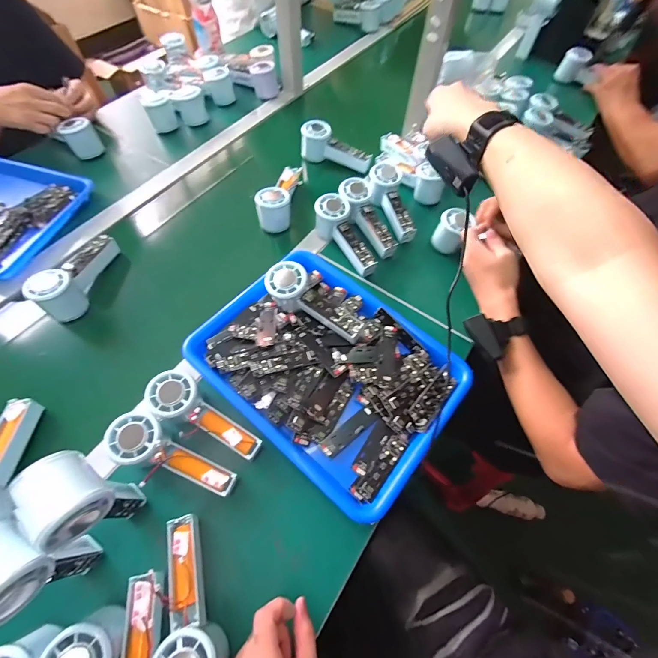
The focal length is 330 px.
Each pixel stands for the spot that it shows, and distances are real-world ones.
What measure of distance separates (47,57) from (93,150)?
35.8 centimetres

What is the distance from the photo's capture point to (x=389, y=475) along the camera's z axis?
1.319 ft

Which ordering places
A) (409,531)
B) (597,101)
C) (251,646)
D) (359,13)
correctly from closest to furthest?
(251,646) < (409,531) < (597,101) < (359,13)

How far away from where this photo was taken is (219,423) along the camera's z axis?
412 millimetres

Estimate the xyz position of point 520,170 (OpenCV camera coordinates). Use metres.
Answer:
(0.186, -0.154, 0.323)

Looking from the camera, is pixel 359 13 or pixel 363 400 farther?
pixel 359 13

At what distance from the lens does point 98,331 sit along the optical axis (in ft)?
1.853

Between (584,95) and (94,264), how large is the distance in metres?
1.291

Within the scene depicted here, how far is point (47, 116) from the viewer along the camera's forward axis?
646 mm

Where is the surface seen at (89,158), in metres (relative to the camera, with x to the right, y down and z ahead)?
(-0.501, -0.356, 0.694)

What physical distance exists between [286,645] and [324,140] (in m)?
0.785

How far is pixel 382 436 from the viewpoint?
0.430 metres

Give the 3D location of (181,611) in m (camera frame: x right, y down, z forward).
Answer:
(-0.143, 0.274, 0.322)

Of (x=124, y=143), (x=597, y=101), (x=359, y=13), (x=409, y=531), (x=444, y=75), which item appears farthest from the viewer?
(x=359, y=13)

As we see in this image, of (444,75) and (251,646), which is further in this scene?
(444,75)

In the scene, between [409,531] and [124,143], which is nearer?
[409,531]

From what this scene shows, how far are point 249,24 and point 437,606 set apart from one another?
4.752 feet

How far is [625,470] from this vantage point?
361mm

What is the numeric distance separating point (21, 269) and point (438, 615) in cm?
80.4

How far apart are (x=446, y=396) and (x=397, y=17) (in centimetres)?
123.3

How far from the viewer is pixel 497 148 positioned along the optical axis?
348mm

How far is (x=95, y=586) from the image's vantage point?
1.193 feet

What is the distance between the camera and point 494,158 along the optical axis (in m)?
0.350
